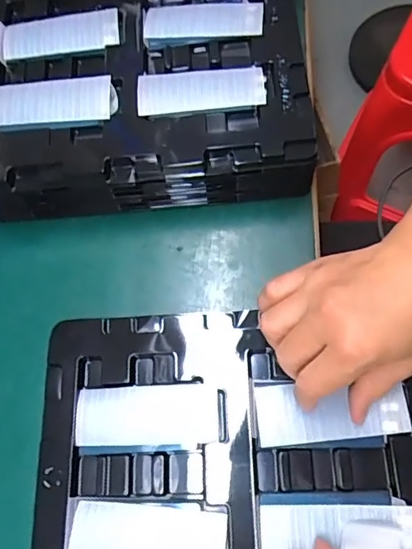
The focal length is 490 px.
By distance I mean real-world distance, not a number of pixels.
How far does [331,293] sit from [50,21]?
1.116 ft

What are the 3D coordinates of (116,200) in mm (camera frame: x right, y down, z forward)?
(-73, -60, 399)

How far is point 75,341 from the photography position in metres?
0.367

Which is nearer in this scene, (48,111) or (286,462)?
(286,462)

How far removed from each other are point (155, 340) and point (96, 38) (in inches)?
10.34

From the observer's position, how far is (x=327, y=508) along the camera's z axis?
1.037 feet

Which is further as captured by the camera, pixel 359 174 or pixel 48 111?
pixel 359 174

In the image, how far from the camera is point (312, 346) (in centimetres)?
29.0

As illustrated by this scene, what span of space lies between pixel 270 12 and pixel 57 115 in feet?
0.652

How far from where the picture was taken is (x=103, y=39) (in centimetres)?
41.8

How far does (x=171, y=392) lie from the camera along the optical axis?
1.133 ft

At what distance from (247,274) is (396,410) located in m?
0.145

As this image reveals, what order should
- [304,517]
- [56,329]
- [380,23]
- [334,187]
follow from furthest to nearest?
[380,23] → [334,187] → [56,329] → [304,517]

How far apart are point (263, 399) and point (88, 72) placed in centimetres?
29.6

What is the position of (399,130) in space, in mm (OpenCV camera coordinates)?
(327, -244, 824)

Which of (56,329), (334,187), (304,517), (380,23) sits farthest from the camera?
(380,23)

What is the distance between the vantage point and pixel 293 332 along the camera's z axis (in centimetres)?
30.0

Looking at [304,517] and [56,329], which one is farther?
[56,329]

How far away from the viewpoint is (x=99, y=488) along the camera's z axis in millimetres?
334

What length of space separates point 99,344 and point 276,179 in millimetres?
185

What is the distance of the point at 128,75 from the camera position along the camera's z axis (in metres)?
0.397

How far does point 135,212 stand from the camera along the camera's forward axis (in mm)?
418

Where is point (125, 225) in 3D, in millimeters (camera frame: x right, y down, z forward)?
(-68, -42, 419)
